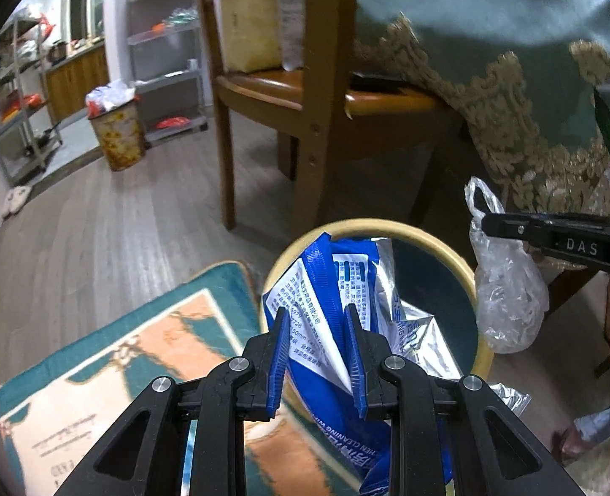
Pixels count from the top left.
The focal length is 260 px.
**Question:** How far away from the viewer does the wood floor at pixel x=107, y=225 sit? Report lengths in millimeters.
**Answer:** 687 millimeters

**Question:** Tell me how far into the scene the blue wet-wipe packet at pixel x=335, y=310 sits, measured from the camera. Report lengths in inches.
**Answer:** 4.4 inches

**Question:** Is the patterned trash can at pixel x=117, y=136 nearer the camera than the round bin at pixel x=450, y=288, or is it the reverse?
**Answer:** The round bin

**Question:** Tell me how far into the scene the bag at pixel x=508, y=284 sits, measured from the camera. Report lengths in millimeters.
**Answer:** 142 millimeters

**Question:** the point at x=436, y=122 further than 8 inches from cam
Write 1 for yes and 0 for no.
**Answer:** 1

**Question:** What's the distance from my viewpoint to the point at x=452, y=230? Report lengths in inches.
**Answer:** 28.5 inches

